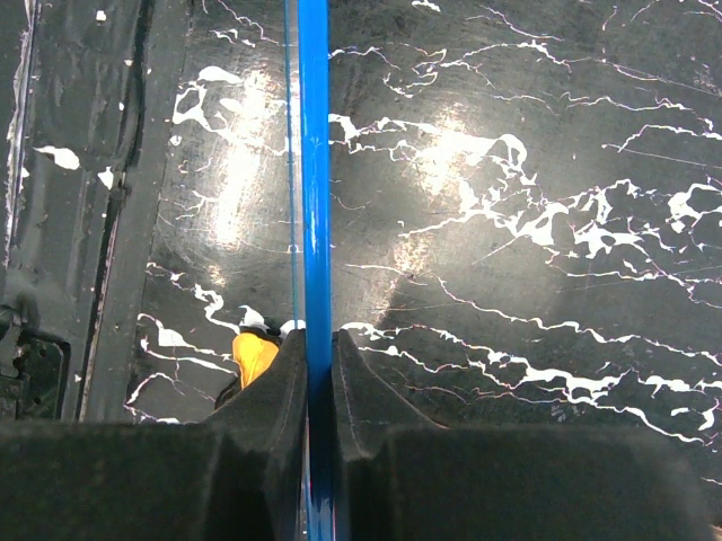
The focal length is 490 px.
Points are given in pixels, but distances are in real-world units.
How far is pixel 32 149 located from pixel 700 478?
20.14 inches

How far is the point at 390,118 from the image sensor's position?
298 mm

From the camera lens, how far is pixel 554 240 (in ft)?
1.039

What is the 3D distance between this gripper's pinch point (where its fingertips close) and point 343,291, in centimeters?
17.9

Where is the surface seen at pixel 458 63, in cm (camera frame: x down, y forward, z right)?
(-12.1, 29.0, 5.6)

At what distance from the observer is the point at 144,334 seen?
1.101 feet

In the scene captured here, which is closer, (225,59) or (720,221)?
(225,59)

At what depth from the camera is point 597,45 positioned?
11.33 inches

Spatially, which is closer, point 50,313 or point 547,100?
point 547,100

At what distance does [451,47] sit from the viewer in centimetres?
28.8

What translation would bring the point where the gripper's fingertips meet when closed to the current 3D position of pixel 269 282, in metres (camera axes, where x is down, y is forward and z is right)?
(-0.011, 0.177, -0.044)

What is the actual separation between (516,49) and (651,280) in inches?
6.62

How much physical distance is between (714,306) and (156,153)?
0.372 metres

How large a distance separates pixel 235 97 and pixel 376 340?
18.2 cm

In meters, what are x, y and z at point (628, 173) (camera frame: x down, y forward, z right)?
(-0.059, 0.306, 0.161)

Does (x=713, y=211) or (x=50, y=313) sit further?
(x=50, y=313)

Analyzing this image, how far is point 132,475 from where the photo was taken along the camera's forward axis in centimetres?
3.1

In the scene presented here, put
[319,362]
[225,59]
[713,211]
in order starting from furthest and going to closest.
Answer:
[713,211] > [225,59] > [319,362]

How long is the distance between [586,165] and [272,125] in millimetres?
192

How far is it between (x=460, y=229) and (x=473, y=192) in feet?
0.079

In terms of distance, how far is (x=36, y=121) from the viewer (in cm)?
29.9

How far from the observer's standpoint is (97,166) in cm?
30.9

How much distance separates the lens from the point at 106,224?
0.319m

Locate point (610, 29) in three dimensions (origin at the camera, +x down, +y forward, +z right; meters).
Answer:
(-0.136, 0.286, 0.141)

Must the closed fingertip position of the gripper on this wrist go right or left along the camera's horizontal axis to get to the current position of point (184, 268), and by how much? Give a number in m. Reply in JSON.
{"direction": "left", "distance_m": 0.101}

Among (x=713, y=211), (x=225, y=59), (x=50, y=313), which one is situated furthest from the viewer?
(x=50, y=313)

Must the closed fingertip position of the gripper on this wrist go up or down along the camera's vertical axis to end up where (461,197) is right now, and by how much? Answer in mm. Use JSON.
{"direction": "up", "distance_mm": 64}
